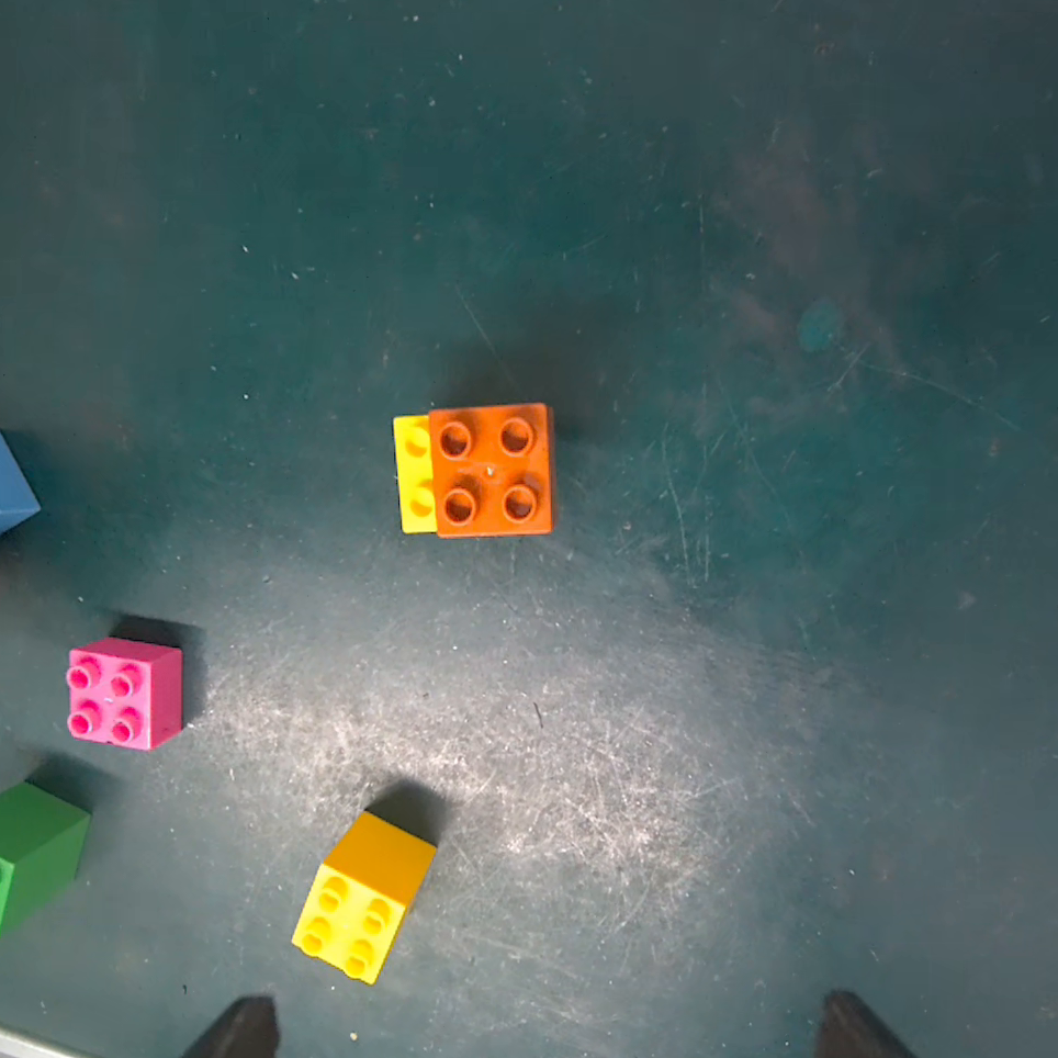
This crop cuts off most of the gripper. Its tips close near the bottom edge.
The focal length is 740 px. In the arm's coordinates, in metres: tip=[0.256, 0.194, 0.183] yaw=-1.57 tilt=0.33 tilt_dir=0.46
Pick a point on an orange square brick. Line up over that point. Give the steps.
Orange square brick: pixel (490, 469)
Where the gripper would land: (597, 693)
Error right in the image ≈ -0.027 m
Error up in the image ≈ 0.071 m
Image right, in the arm's axes = (cos(yaw), sin(yaw)) = (cos(-1.57), sin(-1.57)) = (0.001, -1.000)
Image up, in the arm's axes = (-sin(yaw), cos(yaw)) = (1.000, 0.001)
Move = error right × image right + error up × image up = -0.027 × (0.001, -1.000) + 0.071 × (1.000, 0.001) = (0.071, 0.027) m
Goal = tip + move = (0.256, 0.194) + (0.071, 0.027) = (0.327, 0.221) m
Distance to move = √(0.071² + 0.027²) = 0.076 m
Lined up before moving (within 0.02 m)? 0.076 ≥ 0.02, so no
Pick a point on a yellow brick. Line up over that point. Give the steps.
Yellow brick: pixel (409, 477)
Where the gripper would land: (597, 693)
Error right in the image ≈ -0.054 m
Error up in the image ≈ 0.069 m
Image right, in the arm's axes = (cos(yaw), sin(yaw)) = (cos(-1.57), sin(-1.57)) = (0.001, -1.000)
Image up, in the arm's axes = (-sin(yaw), cos(yaw)) = (1.000, 0.001)
Move = error right × image right + error up × image up = -0.054 × (0.001, -1.000) + 0.069 × (1.000, 0.001) = (0.069, 0.054) m
Goal = tip + move = (0.256, 0.194) + (0.069, 0.054) = (0.325, 0.248) m
Distance to move = √(0.069² + 0.054²) = 0.088 m
Lined up before moving (within 0.02 m)? 0.088 ≥ 0.02, so no
